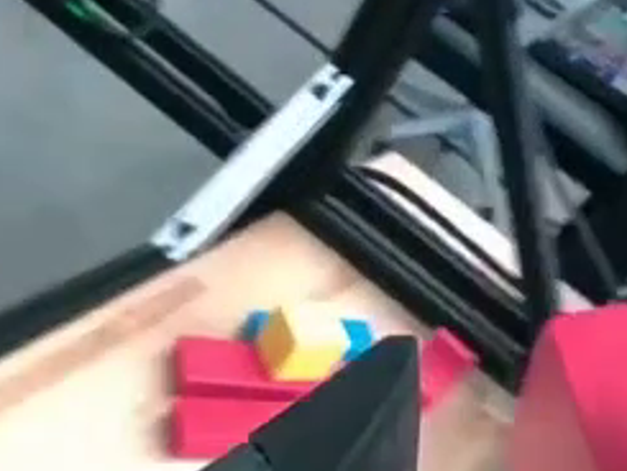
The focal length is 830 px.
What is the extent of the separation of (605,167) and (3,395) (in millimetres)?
644

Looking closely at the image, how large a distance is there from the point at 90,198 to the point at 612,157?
48.16 inches

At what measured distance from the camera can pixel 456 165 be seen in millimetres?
2206

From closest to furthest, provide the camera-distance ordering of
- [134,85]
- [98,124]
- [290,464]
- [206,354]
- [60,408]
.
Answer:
1. [290,464]
2. [60,408]
3. [206,354]
4. [134,85]
5. [98,124]

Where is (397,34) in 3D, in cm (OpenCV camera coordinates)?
(5.2, -11.9, 49.4)

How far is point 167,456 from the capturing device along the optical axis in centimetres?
39.1

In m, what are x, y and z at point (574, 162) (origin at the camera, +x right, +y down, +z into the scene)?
(0.280, -0.078, 0.859)

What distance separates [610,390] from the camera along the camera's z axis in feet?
0.433

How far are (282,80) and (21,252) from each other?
3.382 feet

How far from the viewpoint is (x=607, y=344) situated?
13.6 cm

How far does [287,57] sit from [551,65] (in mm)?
1741

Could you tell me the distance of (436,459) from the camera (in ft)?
1.514

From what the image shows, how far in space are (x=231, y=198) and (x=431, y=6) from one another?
6.37 inches

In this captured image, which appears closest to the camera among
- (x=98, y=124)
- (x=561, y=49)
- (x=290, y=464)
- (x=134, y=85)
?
(x=290, y=464)

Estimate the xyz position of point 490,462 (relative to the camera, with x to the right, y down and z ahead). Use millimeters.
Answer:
(104, 133, 477)

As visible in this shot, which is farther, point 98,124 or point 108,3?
point 98,124

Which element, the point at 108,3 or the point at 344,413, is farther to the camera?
the point at 108,3

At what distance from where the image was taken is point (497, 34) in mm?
465

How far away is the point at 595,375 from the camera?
13.4cm

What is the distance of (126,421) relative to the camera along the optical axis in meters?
0.398

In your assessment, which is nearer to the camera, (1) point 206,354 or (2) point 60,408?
(2) point 60,408

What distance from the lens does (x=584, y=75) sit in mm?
869

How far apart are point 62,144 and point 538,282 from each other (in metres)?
1.572
